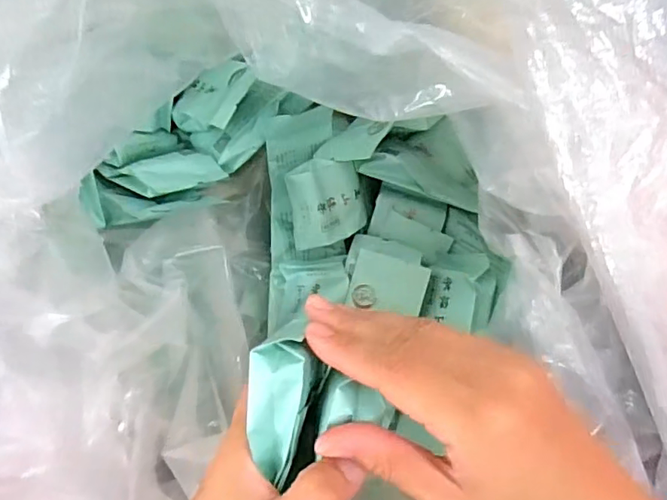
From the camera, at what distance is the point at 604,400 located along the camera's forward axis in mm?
254

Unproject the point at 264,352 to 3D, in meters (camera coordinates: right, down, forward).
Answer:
(-0.029, 0.044, 0.232)

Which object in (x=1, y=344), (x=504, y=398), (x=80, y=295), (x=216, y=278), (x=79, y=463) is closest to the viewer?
(x=504, y=398)

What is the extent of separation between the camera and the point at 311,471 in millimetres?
218

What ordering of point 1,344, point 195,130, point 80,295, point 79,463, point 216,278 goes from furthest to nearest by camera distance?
point 195,130 > point 216,278 > point 79,463 > point 80,295 > point 1,344

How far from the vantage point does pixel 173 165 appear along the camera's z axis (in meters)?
0.379

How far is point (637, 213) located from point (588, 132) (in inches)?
1.46

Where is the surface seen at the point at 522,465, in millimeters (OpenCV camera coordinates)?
(66, 76, 190)

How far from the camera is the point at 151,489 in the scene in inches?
13.06

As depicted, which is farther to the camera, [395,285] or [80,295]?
[395,285]

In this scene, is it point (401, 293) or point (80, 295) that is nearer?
point (80, 295)

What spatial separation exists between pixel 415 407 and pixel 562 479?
0.184ft

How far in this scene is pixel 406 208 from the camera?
16.80 inches

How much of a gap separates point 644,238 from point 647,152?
1.29 inches

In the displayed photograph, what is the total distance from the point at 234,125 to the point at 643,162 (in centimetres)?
27.2

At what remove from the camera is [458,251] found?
0.420 metres

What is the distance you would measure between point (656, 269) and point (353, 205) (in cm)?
23.3

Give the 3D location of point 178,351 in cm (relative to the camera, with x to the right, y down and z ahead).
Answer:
(-10.3, 6.8, 36.3)

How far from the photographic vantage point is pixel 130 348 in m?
0.321

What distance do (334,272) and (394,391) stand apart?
0.201m

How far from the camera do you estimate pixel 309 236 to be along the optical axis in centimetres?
39.2

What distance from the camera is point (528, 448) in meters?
0.189

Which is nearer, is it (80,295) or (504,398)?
(504,398)
